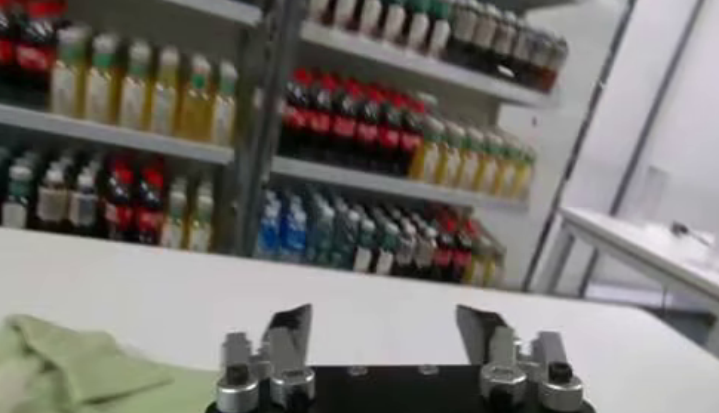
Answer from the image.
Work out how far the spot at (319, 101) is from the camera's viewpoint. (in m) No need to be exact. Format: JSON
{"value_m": 1.34}
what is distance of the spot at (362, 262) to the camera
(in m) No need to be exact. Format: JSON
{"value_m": 1.50}
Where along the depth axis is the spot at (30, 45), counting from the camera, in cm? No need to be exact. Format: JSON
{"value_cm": 108}
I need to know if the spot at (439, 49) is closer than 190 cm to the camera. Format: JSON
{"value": true}
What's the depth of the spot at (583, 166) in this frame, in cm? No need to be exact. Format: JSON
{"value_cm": 250}
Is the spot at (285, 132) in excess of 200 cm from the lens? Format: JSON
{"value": false}
